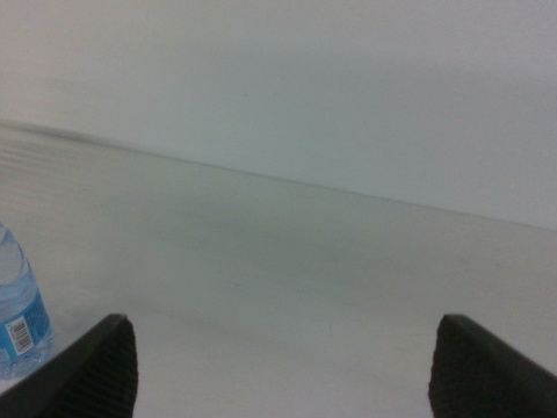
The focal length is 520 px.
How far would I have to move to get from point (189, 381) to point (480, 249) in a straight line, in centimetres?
32.7
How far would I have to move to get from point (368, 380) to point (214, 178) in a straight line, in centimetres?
35.1
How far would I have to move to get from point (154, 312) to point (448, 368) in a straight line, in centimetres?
39.8
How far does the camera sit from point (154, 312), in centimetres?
47.5
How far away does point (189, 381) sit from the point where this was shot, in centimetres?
41.1
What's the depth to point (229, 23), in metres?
0.606
